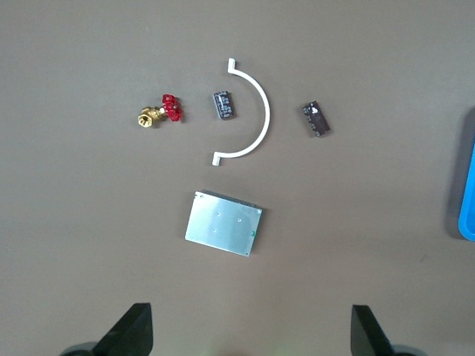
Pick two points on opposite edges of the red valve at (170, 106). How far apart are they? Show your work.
Real span: about 5.0 cm
Opposite edges: (165, 95), (178, 120)
Span in the image = sqrt((178 - 165)^2 + (120 - 95)^2) = 28 px
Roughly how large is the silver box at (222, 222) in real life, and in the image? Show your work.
Real span: about 13.1 cm
Opposite edges: (190, 213), (256, 232)
Span in the image = sqrt((256 - 190)^2 + (232 - 213)^2) = 69 px
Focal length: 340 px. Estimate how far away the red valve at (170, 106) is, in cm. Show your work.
Depth = focal length * real span / span in the image = 340 * 5.0 / 28 = 60.7 cm
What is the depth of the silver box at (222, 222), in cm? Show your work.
Depth = focal length * real span / span in the image = 340 * 13.1 / 69 = 64.6 cm
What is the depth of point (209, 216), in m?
0.649
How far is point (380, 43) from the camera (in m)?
0.621
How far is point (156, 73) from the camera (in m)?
0.639
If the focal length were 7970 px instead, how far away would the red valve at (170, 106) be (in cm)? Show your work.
Depth = focal length * real span / span in the image = 7970 * 5.0 / 28 = 1423.2 cm
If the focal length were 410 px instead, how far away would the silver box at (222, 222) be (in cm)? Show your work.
Depth = focal length * real span / span in the image = 410 * 13.1 / 69 = 77.8 cm
